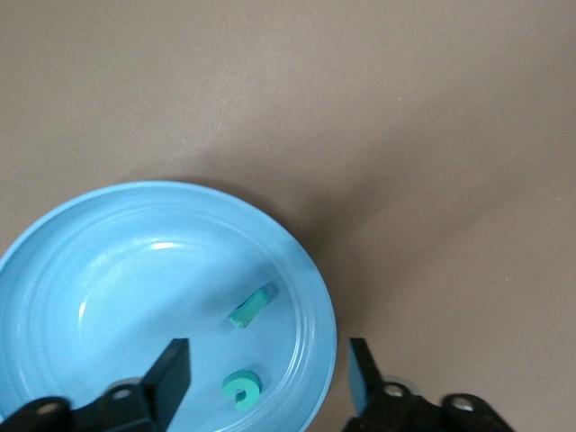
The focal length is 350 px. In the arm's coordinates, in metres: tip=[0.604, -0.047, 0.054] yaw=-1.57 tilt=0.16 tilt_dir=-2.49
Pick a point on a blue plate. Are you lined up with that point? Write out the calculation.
Blue plate: pixel (135, 265)
Going straight down, the gripper lands at: (266, 304)
Offset right in the picture ≈ -0.076 m
Offset up in the picture ≈ 0.026 m
Picture right, in the arm's axes = (cos(yaw), sin(yaw)) = (cos(-1.57), sin(-1.57)) = (0.001, -1.000)
Picture up, in the arm's axes = (-sin(yaw), cos(yaw)) = (1.000, 0.001)
Move = offset right × picture right + offset up × picture up = -0.076 × (0.001, -1.000) + 0.026 × (1.000, 0.001) = (0.026, 0.076) m
Target = tip + move = (0.604, -0.047) + (0.026, 0.076) = (0.630, 0.029) m
Length of the move = √(0.026² + 0.076²) = 0.080 m
Lined up (within 0.02 m)? 0.080 ≥ 0.02, so no
